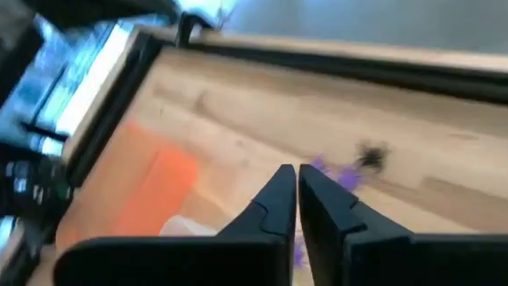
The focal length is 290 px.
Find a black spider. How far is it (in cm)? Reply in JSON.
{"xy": [371, 158], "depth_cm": 25.9}
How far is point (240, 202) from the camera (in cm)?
32.0
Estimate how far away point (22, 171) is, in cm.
51.9
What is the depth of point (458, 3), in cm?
119.1
